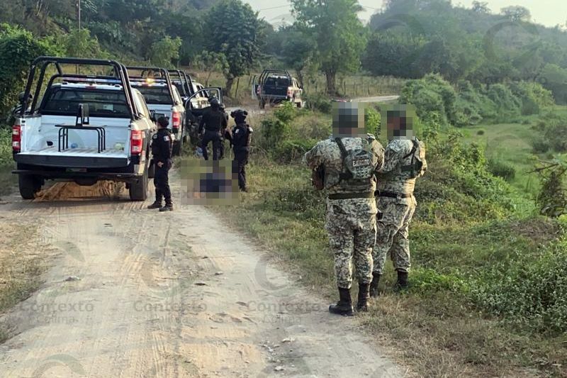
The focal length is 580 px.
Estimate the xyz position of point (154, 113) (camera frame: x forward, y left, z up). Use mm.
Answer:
(12672, 2835, 1671)

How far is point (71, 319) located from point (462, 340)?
305 centimetres

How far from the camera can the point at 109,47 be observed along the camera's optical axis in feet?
140

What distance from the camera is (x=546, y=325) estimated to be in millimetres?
4527

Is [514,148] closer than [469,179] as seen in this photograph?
No

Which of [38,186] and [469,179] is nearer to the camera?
[38,186]

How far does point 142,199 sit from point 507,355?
258 inches

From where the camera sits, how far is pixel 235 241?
7.34 m

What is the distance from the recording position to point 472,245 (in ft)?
22.9

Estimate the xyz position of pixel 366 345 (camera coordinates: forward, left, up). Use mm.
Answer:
(4305, -618, -1173)

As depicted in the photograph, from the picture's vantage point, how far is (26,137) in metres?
8.40

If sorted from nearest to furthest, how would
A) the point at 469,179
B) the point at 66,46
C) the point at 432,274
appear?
the point at 432,274 < the point at 469,179 < the point at 66,46

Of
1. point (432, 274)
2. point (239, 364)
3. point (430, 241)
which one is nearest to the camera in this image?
point (239, 364)

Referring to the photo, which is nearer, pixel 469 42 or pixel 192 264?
pixel 192 264

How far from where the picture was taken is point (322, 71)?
44094mm

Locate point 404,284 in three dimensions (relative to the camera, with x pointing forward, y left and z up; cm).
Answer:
(555, -117, -92)

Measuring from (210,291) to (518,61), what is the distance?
56.5 meters

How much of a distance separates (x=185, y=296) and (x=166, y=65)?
27.9 meters

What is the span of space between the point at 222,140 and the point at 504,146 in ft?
56.4

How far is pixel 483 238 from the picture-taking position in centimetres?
730

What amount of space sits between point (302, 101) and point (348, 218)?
2366 centimetres

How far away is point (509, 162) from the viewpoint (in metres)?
19.5

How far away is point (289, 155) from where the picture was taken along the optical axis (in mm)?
13070
